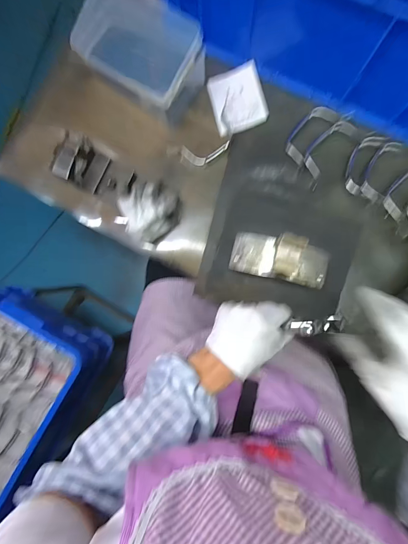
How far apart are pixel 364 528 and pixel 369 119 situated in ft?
1.71

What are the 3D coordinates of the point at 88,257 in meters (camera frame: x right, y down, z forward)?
(-0.580, -0.074, 1.470)

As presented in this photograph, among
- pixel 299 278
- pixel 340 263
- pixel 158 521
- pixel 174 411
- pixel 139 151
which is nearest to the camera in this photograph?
pixel 158 521

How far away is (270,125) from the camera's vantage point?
477mm

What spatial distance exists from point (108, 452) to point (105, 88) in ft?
1.80

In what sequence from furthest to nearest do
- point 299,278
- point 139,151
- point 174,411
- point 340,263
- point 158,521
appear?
point 139,151, point 340,263, point 299,278, point 174,411, point 158,521

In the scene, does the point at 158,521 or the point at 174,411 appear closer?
the point at 158,521

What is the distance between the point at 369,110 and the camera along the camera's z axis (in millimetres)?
456

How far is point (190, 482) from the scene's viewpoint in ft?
0.75

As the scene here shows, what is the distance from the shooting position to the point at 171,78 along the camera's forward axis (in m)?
0.41

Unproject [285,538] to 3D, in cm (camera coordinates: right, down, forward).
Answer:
(5.0, 16.2, 17.8)

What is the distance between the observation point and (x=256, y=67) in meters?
0.48

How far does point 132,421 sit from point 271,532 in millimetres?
203

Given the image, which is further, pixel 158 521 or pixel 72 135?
pixel 72 135

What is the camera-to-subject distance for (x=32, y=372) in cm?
63.3

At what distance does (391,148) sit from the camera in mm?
463

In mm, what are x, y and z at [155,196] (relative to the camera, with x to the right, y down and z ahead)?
(-70, -110, 424)

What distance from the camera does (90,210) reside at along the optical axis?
50.2 centimetres

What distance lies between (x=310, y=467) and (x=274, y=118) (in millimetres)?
482

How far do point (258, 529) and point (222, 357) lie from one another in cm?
16.9

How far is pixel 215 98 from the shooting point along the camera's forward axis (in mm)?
492

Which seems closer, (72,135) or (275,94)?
(72,135)

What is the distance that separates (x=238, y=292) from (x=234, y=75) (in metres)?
0.37
